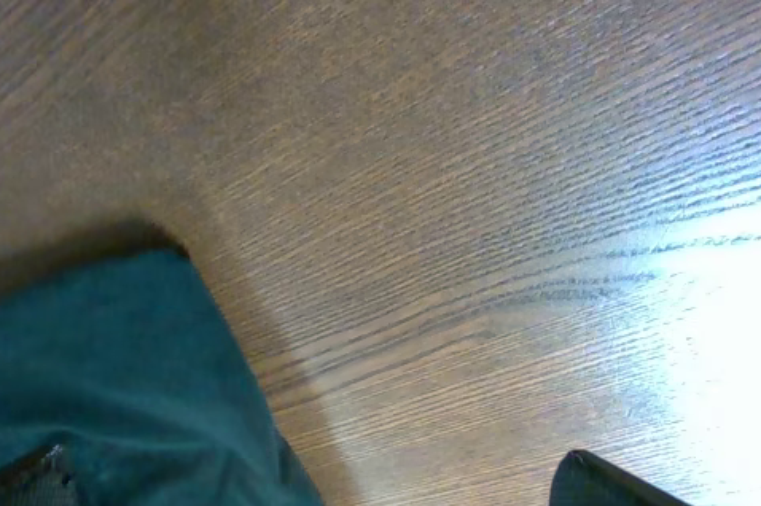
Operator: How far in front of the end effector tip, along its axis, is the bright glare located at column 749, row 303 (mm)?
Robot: 97
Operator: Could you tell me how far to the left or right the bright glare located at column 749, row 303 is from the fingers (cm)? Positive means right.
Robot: 16
